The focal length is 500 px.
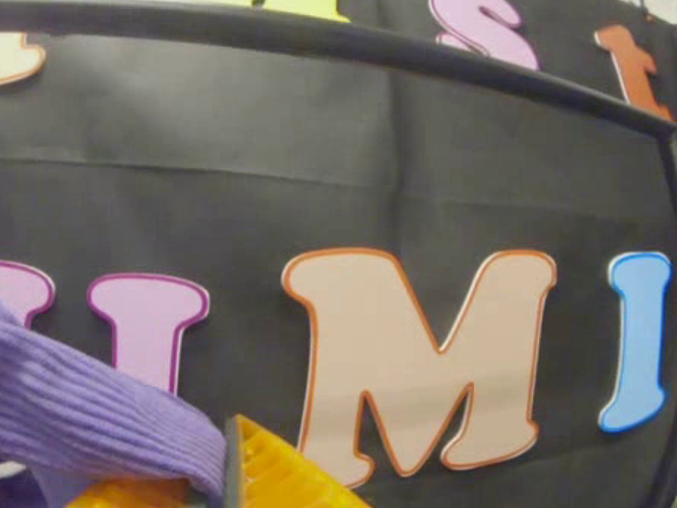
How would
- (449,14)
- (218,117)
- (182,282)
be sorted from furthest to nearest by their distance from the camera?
(449,14) > (218,117) > (182,282)

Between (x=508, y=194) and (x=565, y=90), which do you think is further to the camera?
(x=508, y=194)

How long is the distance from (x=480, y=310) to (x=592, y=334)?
19.9 centimetres

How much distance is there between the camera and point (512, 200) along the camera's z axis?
597 mm

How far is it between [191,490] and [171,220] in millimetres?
406

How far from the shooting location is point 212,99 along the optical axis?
1.706ft

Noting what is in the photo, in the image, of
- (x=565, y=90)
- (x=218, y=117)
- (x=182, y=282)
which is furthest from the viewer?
(x=218, y=117)

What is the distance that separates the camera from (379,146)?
56.1 centimetres

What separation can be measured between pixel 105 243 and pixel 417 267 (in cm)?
33.1

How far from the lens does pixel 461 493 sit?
487mm

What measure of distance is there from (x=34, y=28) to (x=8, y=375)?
0.421 feet

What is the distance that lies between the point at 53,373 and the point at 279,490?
0.203ft

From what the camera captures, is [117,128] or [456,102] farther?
[456,102]

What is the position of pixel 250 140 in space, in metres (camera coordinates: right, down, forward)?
(-0.094, -0.143, 0.516)

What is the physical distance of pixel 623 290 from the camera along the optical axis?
61.0 centimetres

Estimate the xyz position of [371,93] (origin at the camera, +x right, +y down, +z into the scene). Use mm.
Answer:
(50, -226, 584)

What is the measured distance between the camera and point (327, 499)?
0.324 ft

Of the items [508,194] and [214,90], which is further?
[508,194]

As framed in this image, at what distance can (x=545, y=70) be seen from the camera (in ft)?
2.336

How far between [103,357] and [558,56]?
0.862m

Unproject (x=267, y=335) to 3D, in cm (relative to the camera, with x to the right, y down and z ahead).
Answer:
(-6.7, 9.1, 46.6)

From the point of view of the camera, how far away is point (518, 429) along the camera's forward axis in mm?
526

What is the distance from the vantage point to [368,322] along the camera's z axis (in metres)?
0.490
